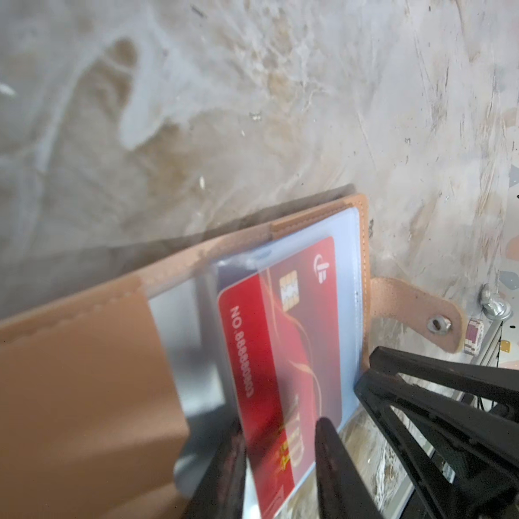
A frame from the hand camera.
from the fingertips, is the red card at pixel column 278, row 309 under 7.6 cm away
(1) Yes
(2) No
1
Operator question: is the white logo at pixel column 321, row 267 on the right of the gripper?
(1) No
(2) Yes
2
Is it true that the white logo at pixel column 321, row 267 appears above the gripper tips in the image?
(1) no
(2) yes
2
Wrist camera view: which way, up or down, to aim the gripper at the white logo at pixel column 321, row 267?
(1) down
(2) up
2
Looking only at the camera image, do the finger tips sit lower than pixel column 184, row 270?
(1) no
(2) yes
2
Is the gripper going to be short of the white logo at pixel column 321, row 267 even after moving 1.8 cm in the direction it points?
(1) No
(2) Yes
2
